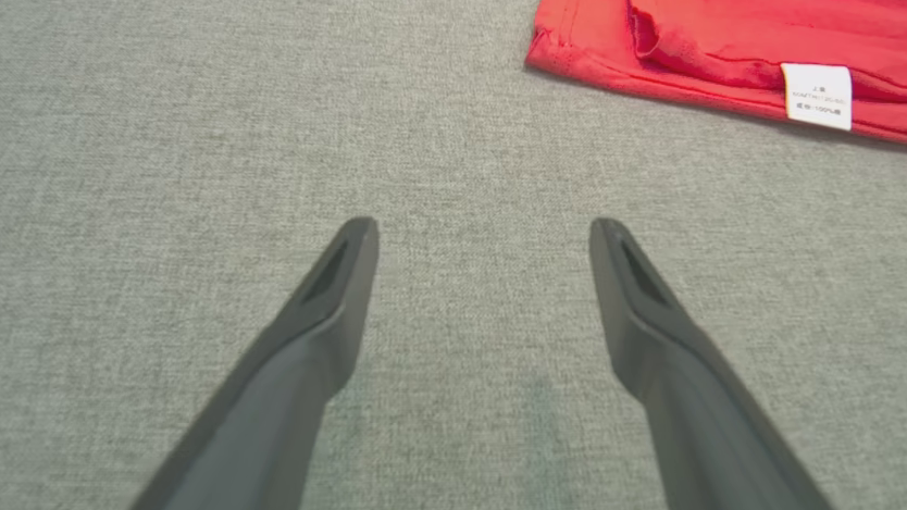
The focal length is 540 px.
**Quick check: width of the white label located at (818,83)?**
2.7 centimeters.

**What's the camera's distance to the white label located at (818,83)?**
20.7 centimeters.

